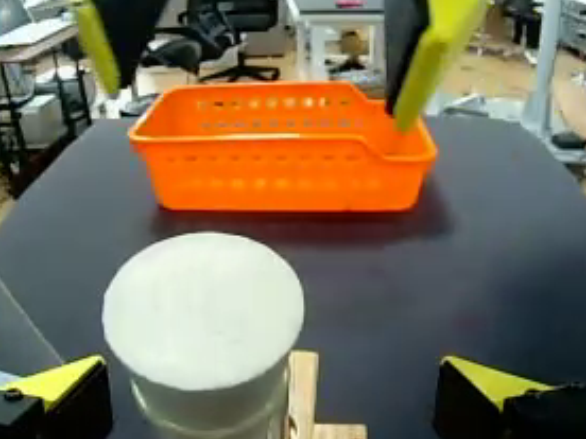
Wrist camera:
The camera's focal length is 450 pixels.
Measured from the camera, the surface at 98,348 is 31 centimeters away.
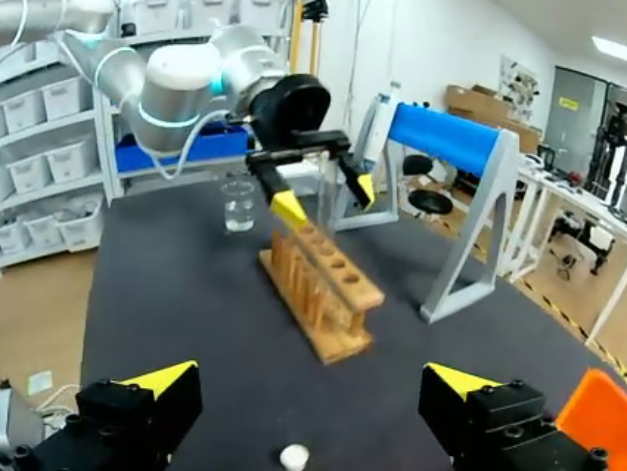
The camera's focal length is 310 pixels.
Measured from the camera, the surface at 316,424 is 27 centimeters away.
